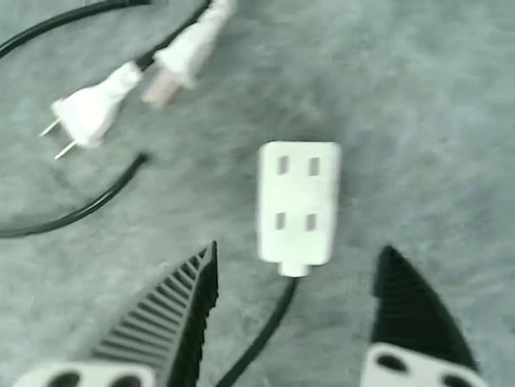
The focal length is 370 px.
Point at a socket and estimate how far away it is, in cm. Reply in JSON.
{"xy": [298, 201], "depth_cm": 14.5}
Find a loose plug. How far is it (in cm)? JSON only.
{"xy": [85, 118], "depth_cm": 14.4}
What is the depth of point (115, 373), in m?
0.07
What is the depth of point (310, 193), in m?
0.14
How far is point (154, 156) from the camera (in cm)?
14.9
